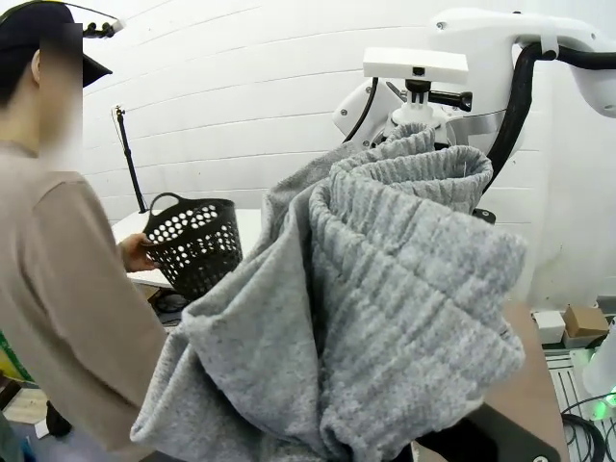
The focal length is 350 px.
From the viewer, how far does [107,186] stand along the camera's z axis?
2.198m

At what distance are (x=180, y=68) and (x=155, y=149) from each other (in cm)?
53.4

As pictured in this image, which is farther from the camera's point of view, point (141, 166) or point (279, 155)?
point (141, 166)

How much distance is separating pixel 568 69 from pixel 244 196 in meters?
1.839

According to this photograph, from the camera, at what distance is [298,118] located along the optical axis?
1.700 metres

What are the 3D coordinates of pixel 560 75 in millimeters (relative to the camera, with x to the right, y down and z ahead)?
(1176, -738, 1176)

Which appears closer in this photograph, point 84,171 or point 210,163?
point 210,163

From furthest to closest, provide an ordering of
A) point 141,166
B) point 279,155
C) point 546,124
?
1. point 141,166
2. point 279,155
3. point 546,124

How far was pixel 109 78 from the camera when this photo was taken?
1.818 metres

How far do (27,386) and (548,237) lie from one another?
3.327 meters

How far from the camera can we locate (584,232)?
1.449m

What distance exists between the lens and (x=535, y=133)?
4.395 feet

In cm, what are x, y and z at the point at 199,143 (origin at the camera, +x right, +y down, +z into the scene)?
(-60.9, -52.2, 188.3)

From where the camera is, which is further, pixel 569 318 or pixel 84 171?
pixel 84 171

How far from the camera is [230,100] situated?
1.736 metres

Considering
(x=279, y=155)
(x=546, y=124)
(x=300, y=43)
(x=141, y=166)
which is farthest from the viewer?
(x=141, y=166)

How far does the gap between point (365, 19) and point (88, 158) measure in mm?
2047

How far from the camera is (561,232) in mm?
1494

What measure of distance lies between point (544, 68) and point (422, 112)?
1523mm

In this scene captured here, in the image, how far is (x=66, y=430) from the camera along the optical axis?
1.376m

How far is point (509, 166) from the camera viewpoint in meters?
1.466

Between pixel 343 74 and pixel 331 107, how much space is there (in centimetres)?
17.5

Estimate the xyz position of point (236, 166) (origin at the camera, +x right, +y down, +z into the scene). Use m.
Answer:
(-0.390, -0.385, 1.888)
